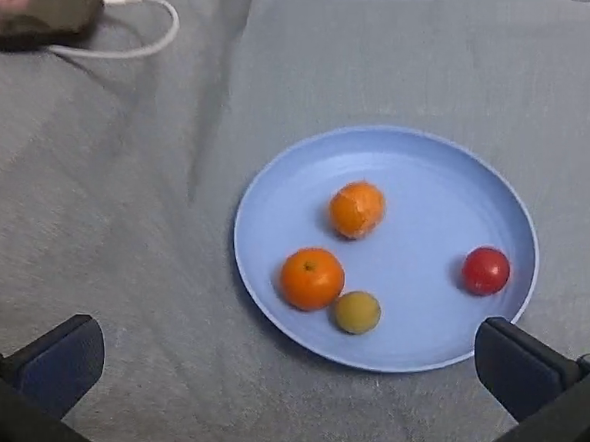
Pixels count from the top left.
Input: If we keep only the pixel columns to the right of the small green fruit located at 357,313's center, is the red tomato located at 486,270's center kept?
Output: yes
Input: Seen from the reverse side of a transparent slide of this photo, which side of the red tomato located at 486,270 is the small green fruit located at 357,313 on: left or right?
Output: right
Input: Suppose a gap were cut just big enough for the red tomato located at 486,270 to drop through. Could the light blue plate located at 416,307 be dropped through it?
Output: no
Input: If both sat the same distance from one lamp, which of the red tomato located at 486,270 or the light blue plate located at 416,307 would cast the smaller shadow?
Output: the red tomato
